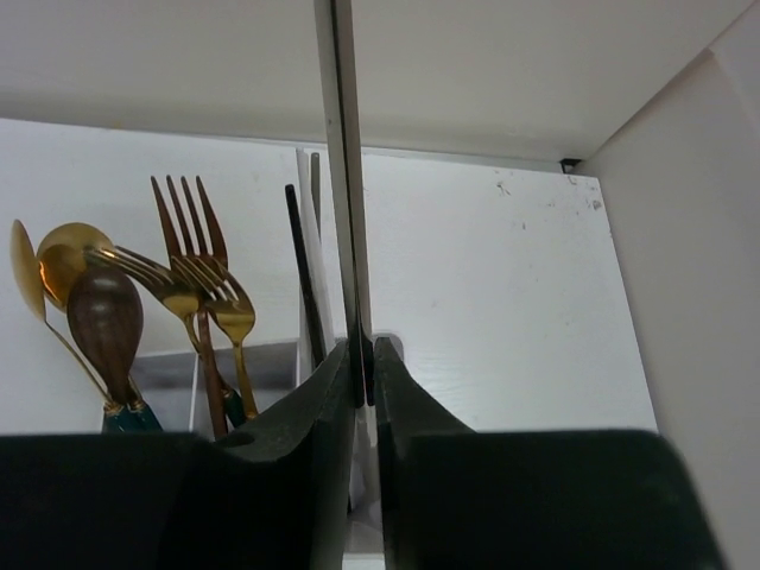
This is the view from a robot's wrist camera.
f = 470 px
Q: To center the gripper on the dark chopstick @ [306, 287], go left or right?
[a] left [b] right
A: [a] left
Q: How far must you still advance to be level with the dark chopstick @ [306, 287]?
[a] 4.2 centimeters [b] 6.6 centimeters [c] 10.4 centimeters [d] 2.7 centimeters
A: [a] 4.2 centimeters
